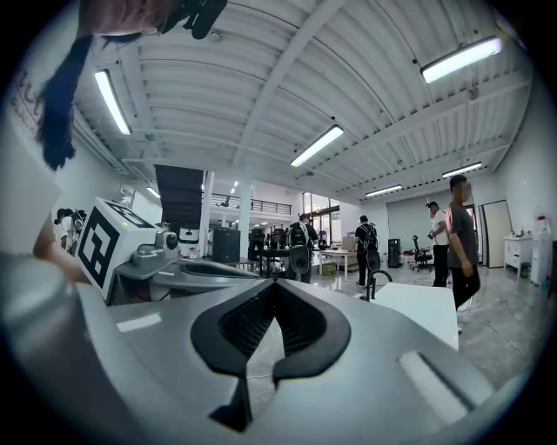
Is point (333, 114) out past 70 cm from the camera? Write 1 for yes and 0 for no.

1

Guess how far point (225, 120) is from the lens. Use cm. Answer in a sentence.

Relative to the camera, point (225, 120) sits at a depth of 158.6 cm.

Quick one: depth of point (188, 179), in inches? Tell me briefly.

Looking through the camera, point (188, 179) is about 108.0 in away.

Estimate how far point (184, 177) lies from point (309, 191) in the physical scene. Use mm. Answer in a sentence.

In the real scene, point (309, 191) and point (184, 177) are separated by 3382 mm, point to point.

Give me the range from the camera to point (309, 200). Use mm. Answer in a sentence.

From the viewpoint of this photo, point (309, 200) is 4934 mm away.

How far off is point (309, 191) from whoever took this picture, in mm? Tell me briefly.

The distance between the lens and point (309, 191) is 3792 mm.

